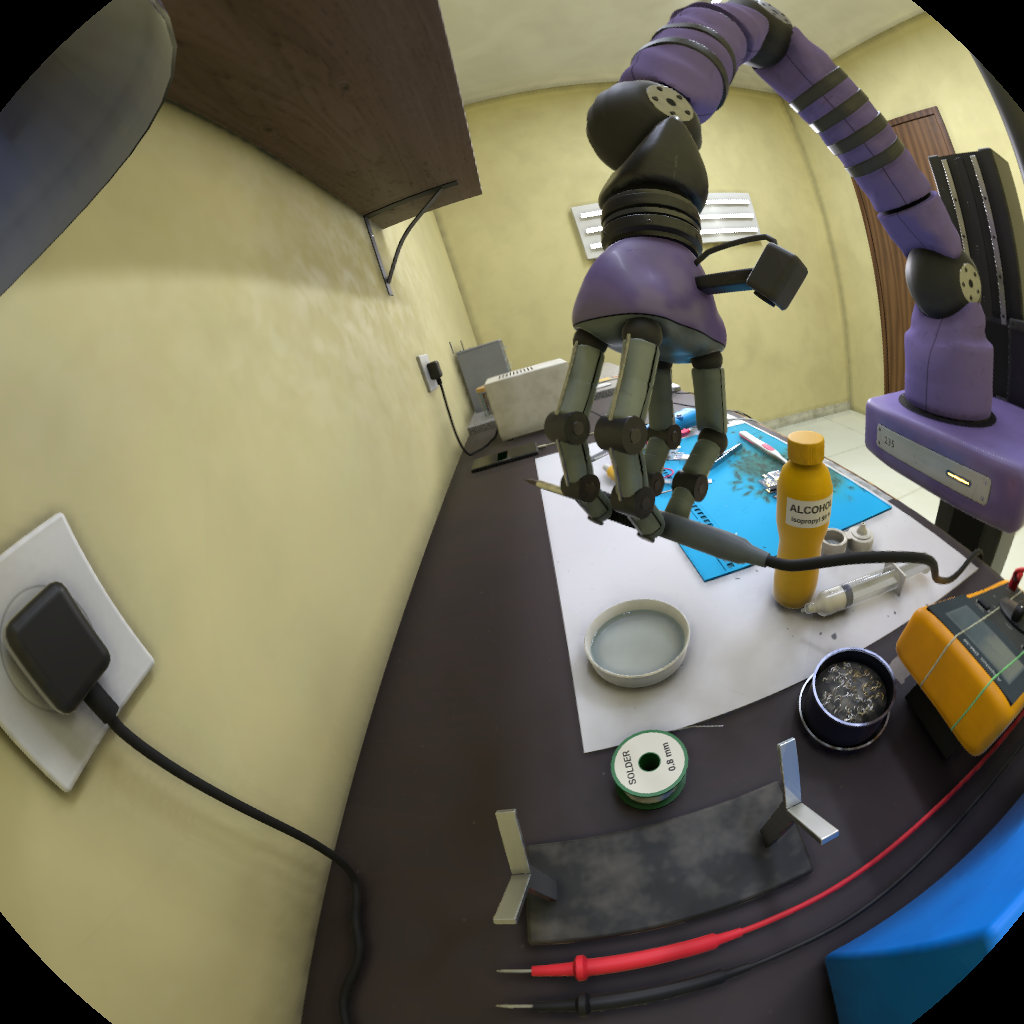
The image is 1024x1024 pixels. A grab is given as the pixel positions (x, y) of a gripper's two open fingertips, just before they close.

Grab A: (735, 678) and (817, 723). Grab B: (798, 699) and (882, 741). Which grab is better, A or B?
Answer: B

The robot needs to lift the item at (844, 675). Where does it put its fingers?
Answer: [[795, 682], [892, 732]]

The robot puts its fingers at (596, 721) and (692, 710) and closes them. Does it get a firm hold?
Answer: No

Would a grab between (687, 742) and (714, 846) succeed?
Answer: No

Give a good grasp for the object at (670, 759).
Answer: [[596, 781], [703, 766]]

